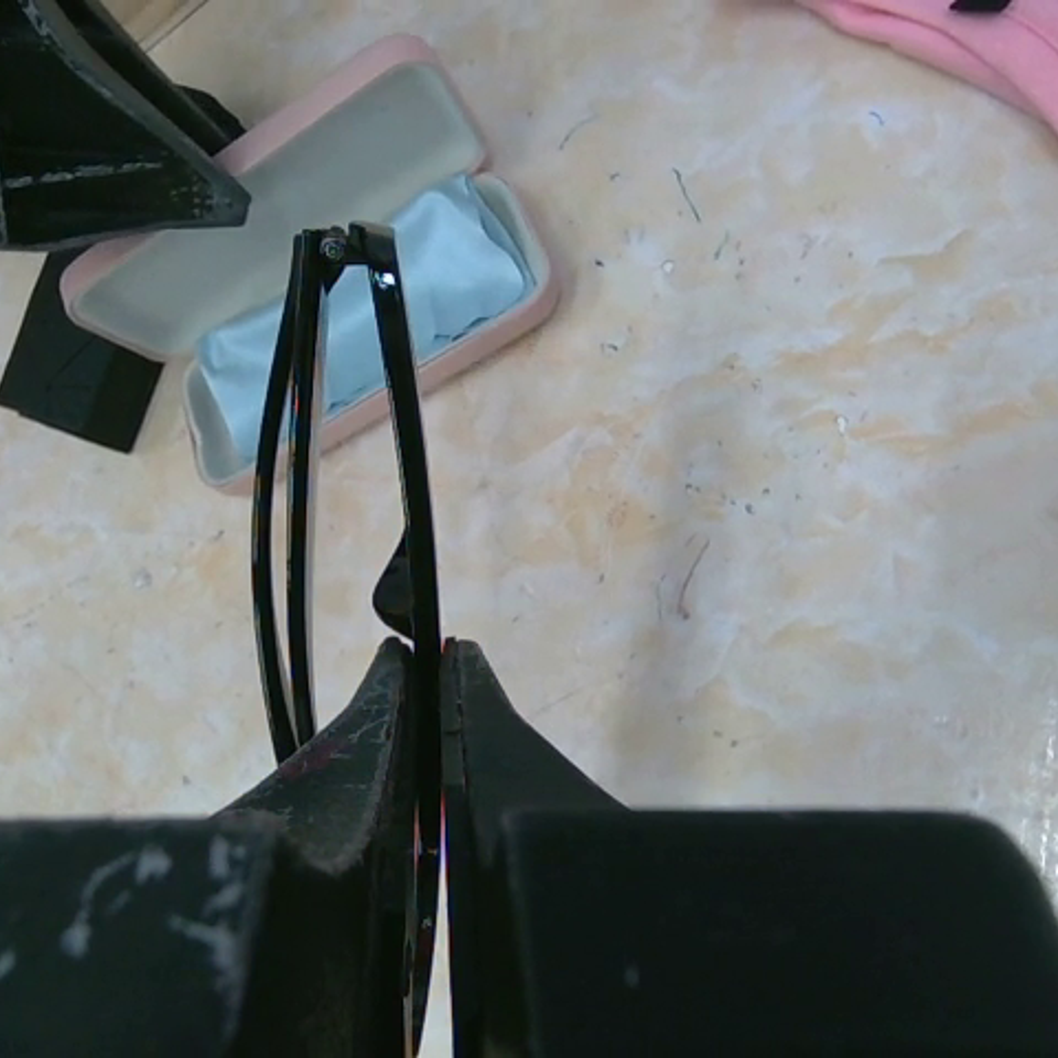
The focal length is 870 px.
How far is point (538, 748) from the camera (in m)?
0.095
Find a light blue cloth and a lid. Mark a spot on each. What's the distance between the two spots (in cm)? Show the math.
Light blue cloth: pixel (466, 274), depth ≈ 32.0 cm
Lid: pixel (386, 126), depth ≈ 29.3 cm
Difference across the image ≈ 5.0 cm
Depth difference = 32.0 − 29.3 = 2.7 cm
Straight-line distance = √(difference across the image² + depth difference²) = √(5.0² + 2.7²) = 5.7 cm
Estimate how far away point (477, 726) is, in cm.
10.1
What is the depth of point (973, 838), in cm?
3.4
